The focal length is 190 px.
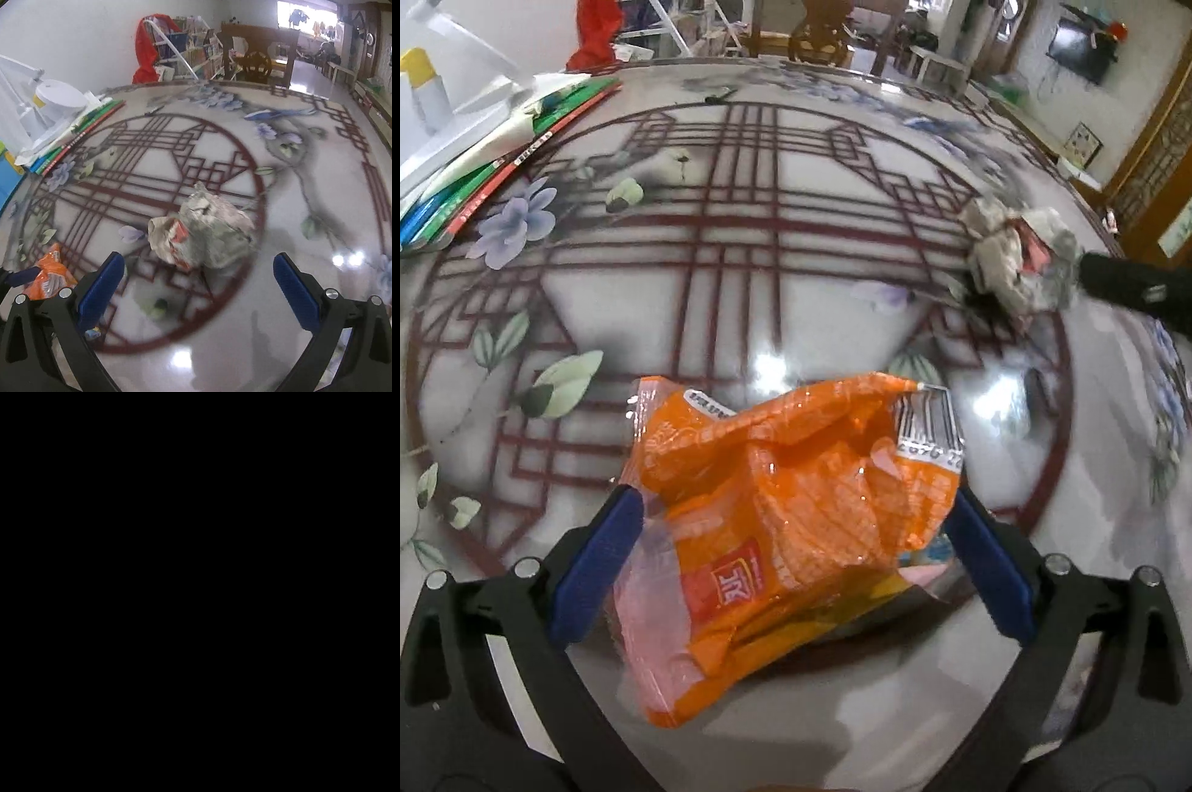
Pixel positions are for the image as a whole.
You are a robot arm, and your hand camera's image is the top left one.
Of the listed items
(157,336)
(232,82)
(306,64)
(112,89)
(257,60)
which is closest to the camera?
(157,336)

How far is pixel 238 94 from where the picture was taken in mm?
401

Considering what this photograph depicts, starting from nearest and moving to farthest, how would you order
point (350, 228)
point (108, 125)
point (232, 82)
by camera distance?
point (350, 228)
point (108, 125)
point (232, 82)

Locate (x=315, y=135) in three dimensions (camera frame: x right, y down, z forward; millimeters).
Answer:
(223, -117, 283)

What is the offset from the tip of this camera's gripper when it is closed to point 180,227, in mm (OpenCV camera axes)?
(-15, -17, 17)

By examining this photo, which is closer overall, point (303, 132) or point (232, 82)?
point (303, 132)

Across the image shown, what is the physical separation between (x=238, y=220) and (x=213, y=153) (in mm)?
151

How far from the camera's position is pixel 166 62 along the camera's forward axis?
2.614 feet

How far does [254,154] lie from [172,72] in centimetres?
85.1

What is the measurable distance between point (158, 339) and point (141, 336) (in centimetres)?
1.7

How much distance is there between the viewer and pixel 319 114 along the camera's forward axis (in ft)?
1.087

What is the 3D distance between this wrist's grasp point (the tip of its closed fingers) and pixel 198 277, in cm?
5.6

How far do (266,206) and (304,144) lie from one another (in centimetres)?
15.4

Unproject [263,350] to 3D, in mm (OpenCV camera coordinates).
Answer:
(61, 139, 115)

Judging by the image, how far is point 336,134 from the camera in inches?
11.15

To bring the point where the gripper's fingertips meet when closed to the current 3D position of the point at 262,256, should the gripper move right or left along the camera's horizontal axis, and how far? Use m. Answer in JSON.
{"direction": "right", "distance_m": 0.065}

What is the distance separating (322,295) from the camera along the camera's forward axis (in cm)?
6.1

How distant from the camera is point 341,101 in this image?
1.979 meters

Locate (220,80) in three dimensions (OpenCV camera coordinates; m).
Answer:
(0.072, -0.347, 0.477)

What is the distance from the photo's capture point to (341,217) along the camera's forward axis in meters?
0.181

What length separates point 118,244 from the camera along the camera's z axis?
0.655 feet

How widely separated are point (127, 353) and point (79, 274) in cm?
11.1

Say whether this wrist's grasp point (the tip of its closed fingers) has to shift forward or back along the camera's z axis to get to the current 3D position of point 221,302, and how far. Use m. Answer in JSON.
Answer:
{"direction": "forward", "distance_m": 0.023}

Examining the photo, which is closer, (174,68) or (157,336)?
(157,336)

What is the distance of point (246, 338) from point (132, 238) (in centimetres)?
16.2

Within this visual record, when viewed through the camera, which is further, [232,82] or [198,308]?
[232,82]

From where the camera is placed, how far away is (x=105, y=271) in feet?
0.277
